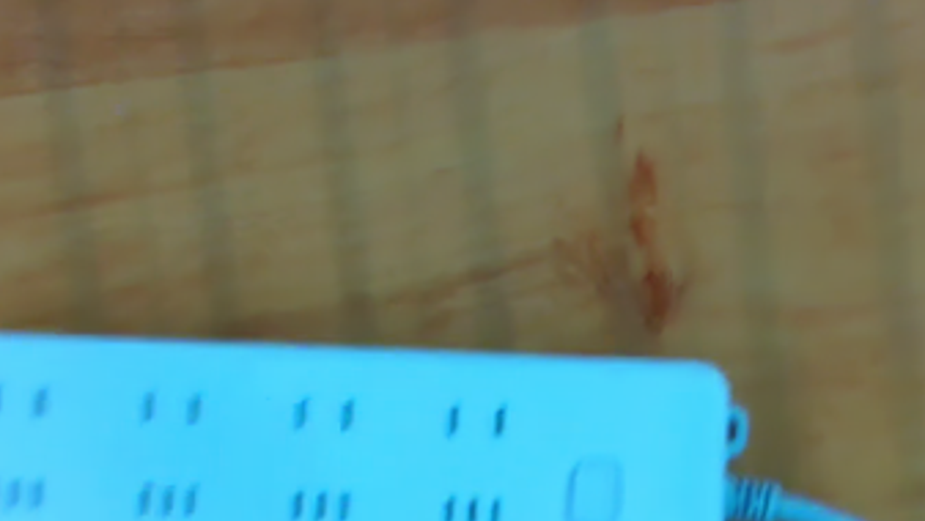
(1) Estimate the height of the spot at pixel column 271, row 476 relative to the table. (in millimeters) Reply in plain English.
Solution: It's 28 millimetres up.
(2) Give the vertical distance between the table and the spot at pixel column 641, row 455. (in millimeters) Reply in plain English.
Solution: It's 27 millimetres up.
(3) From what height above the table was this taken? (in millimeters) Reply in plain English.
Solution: The camera is at 370 millimetres.
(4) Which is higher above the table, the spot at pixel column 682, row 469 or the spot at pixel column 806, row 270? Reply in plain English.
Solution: The spot at pixel column 682, row 469 is higher.
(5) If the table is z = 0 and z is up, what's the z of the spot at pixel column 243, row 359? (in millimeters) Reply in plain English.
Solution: Its height is 28 millimetres.
